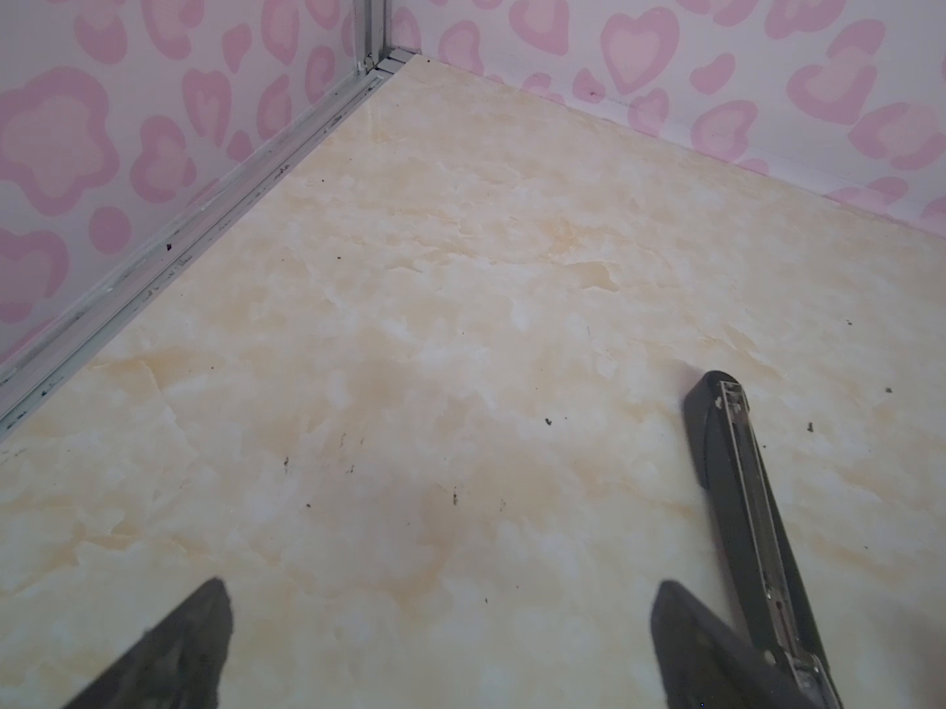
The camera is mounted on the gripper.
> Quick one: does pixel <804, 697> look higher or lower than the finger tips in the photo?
lower
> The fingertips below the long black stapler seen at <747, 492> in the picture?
yes
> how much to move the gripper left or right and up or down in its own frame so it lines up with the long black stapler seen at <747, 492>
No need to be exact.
right 169 mm, down 81 mm
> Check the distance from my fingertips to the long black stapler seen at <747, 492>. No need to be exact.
221 mm
